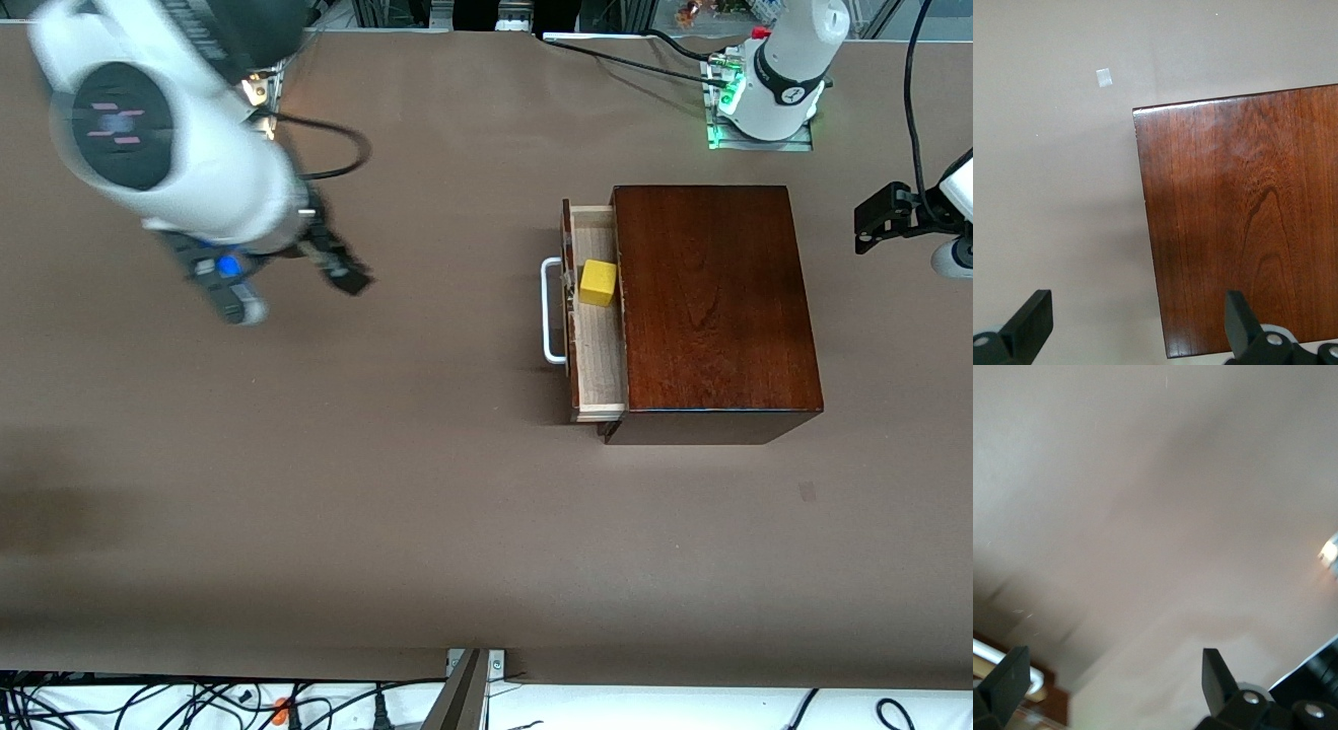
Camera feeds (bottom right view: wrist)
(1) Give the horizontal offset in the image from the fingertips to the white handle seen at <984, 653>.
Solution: That's 21.0 centimetres left.
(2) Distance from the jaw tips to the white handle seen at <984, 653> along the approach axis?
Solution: About 25.0 centimetres.
